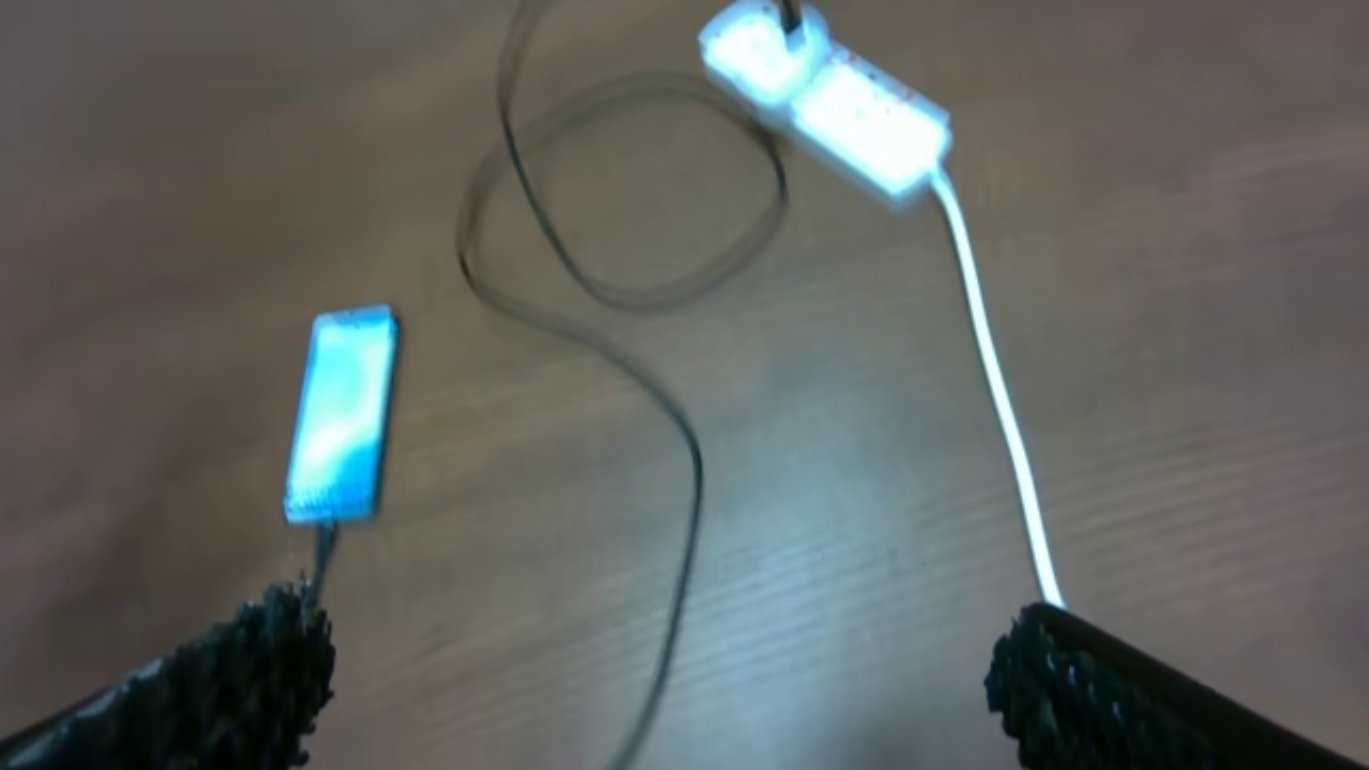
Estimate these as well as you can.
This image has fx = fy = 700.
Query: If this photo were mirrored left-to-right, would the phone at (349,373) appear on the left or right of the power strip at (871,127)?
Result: right
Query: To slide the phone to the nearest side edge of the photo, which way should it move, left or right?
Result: left
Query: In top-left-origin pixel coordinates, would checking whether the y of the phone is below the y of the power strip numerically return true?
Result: no
